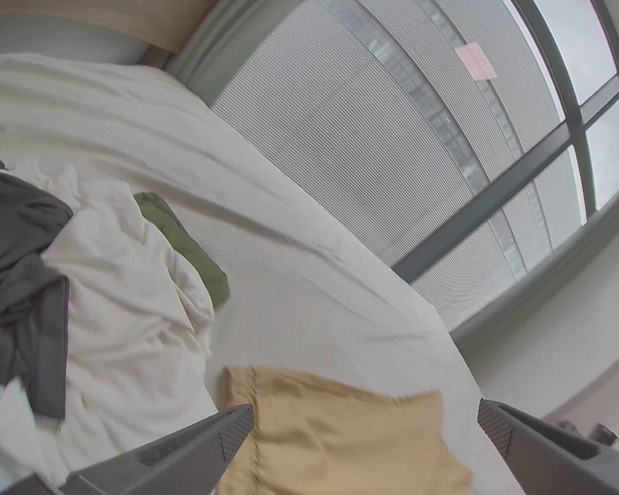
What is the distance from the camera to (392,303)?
2.546ft

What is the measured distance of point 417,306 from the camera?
3.428ft

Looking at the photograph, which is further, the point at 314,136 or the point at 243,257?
the point at 314,136

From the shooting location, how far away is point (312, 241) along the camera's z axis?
0.634m

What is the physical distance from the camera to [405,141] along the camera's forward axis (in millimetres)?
1097

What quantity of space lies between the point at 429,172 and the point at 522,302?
4.169ft

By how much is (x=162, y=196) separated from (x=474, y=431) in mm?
917

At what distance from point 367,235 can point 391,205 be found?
21.4 cm

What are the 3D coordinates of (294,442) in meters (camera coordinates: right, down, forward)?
(-0.021, 0.176, 0.178)

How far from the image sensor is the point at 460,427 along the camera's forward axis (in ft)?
1.411

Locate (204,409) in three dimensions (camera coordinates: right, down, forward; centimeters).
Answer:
(-8.8, 12.1, 15.8)

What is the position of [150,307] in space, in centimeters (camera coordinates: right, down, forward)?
(-12.0, 4.0, 16.4)

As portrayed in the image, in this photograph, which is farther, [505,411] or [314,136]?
[314,136]

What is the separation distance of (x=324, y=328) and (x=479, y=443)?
603mm

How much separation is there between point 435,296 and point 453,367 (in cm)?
75.0

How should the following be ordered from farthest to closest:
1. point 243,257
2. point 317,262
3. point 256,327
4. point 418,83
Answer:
point 418,83
point 317,262
point 243,257
point 256,327

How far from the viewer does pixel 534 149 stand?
1.048 metres

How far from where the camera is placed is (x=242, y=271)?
355 millimetres

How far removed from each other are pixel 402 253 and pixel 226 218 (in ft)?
4.000

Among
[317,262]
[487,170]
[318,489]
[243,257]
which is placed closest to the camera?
[318,489]

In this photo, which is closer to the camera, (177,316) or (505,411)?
(505,411)

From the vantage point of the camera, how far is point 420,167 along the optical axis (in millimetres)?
1158

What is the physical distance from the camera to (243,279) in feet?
1.119
